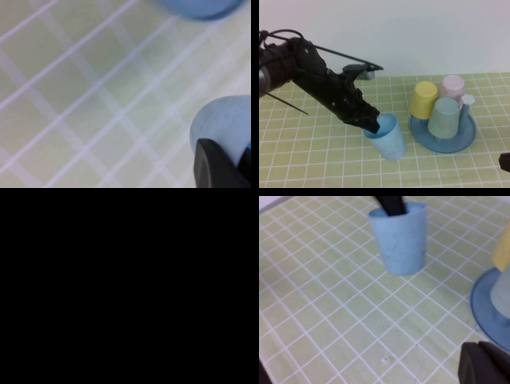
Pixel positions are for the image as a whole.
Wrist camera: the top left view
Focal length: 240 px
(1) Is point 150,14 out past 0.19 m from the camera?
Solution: Yes
